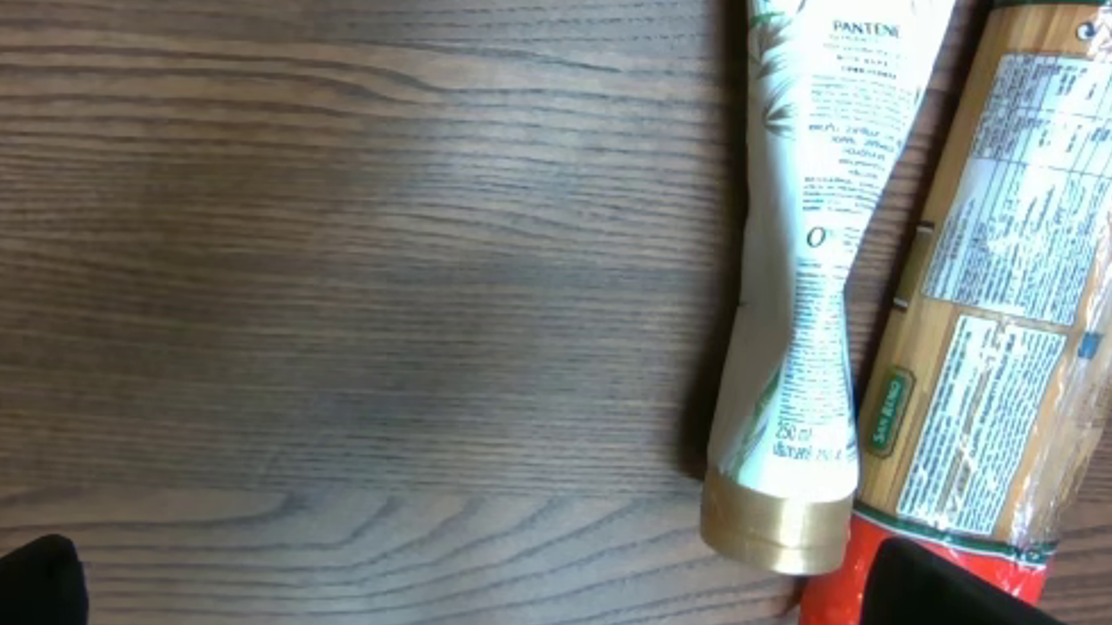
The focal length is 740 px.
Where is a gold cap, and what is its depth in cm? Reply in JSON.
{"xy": [781, 532], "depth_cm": 23.4}
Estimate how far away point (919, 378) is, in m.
0.257
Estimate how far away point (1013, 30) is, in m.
0.234
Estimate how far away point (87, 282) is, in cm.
25.8
